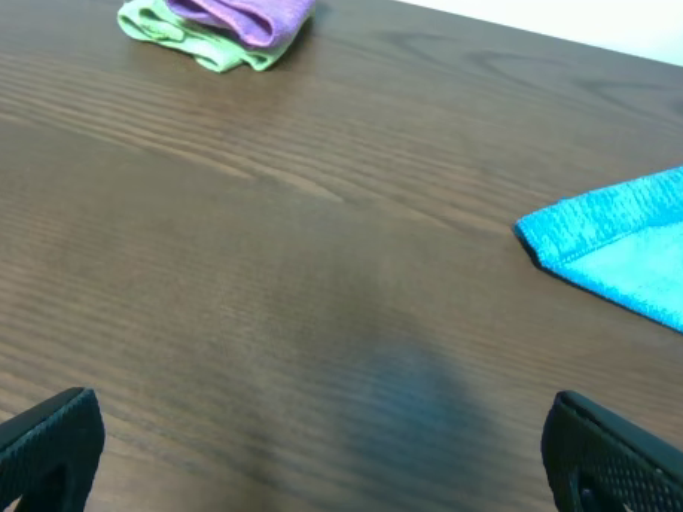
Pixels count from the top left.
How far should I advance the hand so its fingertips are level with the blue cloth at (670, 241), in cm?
21.4 centimeters

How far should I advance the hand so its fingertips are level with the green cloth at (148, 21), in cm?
36.4 centimeters

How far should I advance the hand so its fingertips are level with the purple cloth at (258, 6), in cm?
34.4 centimeters

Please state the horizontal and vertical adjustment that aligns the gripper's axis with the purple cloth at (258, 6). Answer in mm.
left 47 millimeters; up 74 millimeters

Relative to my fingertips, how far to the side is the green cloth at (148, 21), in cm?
left 14.0 centimeters

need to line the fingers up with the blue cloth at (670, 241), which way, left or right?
right

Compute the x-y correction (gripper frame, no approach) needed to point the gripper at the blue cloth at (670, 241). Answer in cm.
right 23.2 centimeters; down 6.5 centimeters

